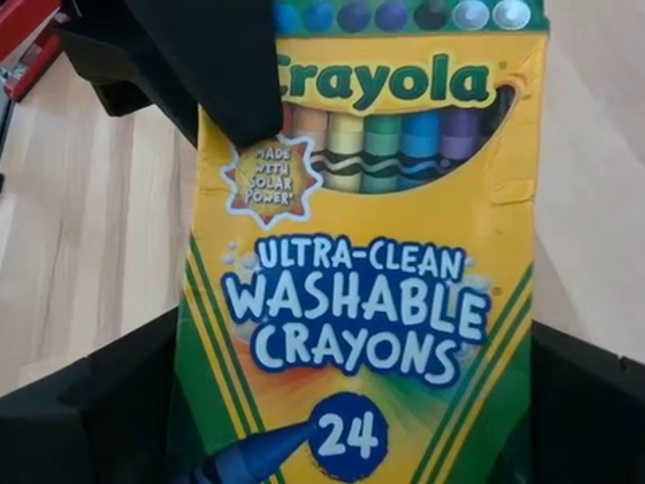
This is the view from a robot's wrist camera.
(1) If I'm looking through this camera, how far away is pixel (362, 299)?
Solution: approximately 83 millimetres
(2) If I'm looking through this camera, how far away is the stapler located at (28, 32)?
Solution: approximately 443 millimetres
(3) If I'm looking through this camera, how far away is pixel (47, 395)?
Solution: approximately 58 millimetres
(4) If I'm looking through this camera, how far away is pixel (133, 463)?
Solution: approximately 70 millimetres
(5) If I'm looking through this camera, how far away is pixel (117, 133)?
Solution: approximately 353 millimetres
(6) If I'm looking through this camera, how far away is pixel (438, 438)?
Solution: approximately 81 millimetres
